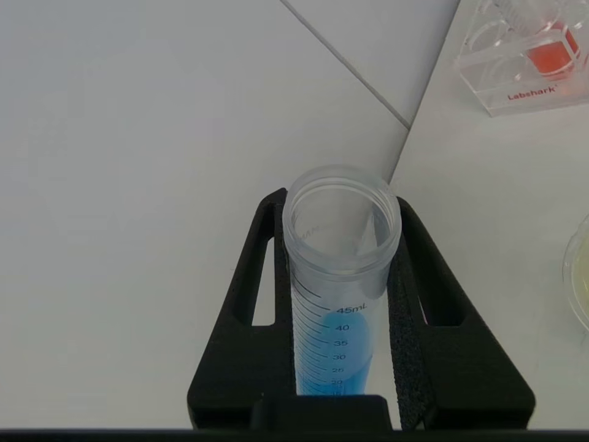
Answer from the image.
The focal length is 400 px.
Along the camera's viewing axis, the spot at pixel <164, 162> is 31.4 centimetres out.
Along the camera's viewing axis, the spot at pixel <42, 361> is 27.0 centimetres out.
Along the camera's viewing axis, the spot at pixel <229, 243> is 34.2 centimetres out.
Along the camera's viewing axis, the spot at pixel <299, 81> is 37.8 centimetres out.
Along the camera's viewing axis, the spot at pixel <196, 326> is 32.7 centimetres out.
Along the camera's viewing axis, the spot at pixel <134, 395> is 30.1 centimetres out.
